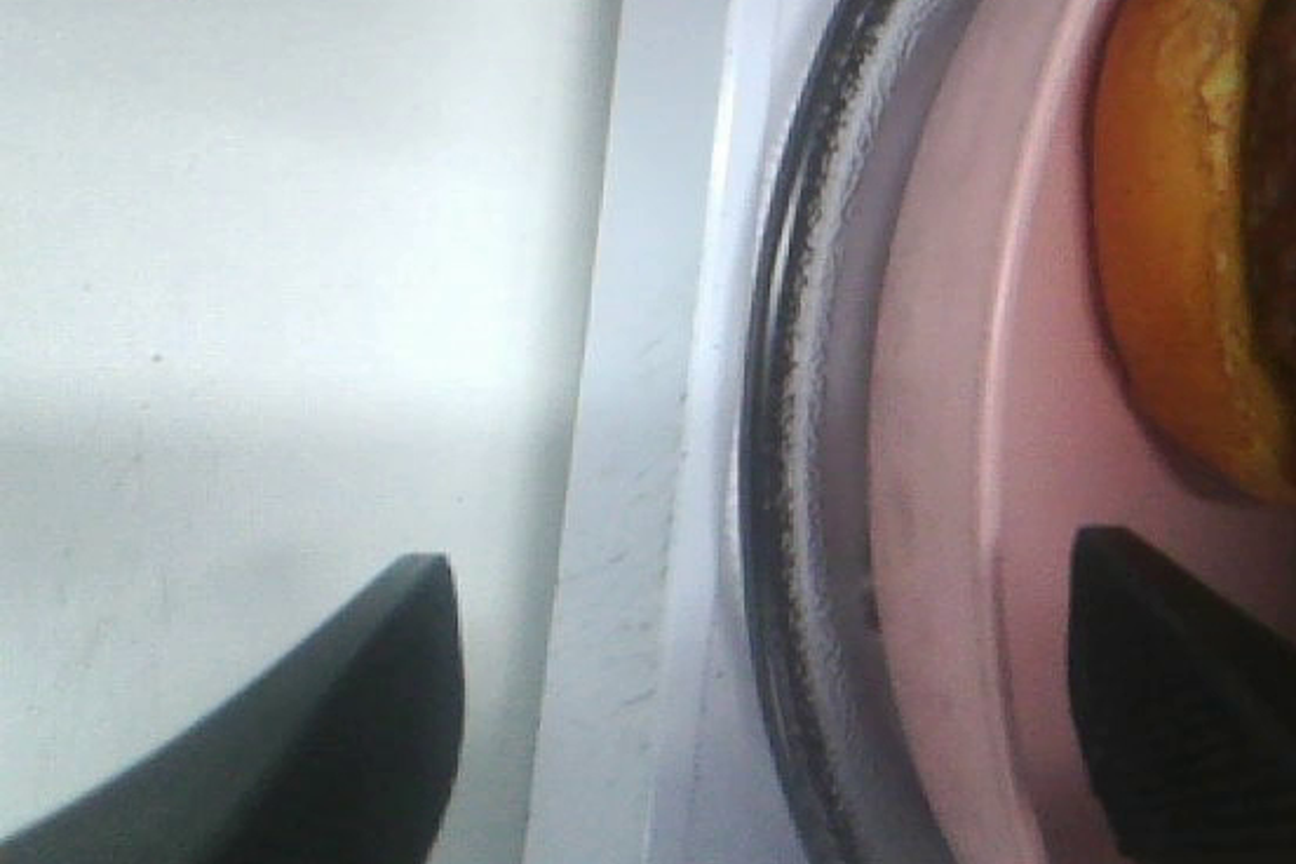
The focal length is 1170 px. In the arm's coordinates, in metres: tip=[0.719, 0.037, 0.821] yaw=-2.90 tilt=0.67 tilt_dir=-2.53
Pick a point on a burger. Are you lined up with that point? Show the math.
Burger: at (1280, 174)
Where the gripper would land if it went straight down: (441, 459)
Gap right in the picture: about 0.094 m
Gap up in the picture: about 0.046 m
Picture right, in the arm's axes = (cos(yaw), sin(yaw)) = (cos(-2.90), sin(-2.90)) = (-0.971, -0.239)
Picture up, in the arm's axes = (-sin(yaw), cos(yaw)) = (0.239, -0.971)
Move = gap right * picture right + gap up * picture up = 0.094 * (-0.971, -0.239) + 0.046 * (0.239, -0.971) = (-0.080, -0.067) m
Target = tip + move = (0.719, 0.037) + (-0.080, -0.067) = (0.639, -0.030) m
Distance to move = sqrt((-0.080)^2 + (-0.067)^2) = 0.104 m
Lined up (within 0.02 m)? 0.104 >= 0.02, so no
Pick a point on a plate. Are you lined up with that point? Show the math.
Plate: at (987, 503)
Where the gripper would land if it went straight down: (441, 459)
Gap right in the picture: about 0.030 m
Gap up in the picture: about 0.008 m (as if seen from straight overhead; perspective puts the point's pixel below the landing spot)
Picture right, in the arm's axes = (cos(yaw), sin(yaw)) = (cos(-2.90), sin(-2.90)) = (-0.971, -0.239)
Picture up, in the arm's axes = (-sin(yaw), cos(yaw)) = (0.239, -0.971)
Move = gap right * picture right + gap up * picture up = 0.030 * (-0.971, -0.239) + 0.008 * (0.239, -0.971) = (-0.027, -0.015) m
Target = tip + move = (0.719, 0.037) + (-0.027, -0.015) = (0.692, 0.022) m
Distance to move = sqrt((-0.027)^2 + (-0.015)^2) = 0.031 m
Lined up (within 0.02 m)? 0.031 >= 0.02, so no
